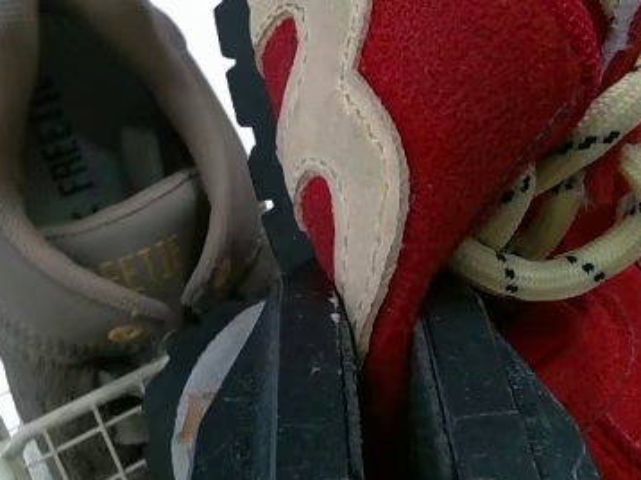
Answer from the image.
<question>How much distance separates the camera from the surface at (13, 242)? Answer in centimeters.</question>
<answer>Around 17.2 cm</answer>
<question>distance camera the surface at (226, 172)
Answer in centimeters.</question>
<answer>Around 18.7 cm</answer>
<question>Find the depth of the surface at (128, 38). Answer in centimeters.</question>
<answer>Around 18.1 cm</answer>
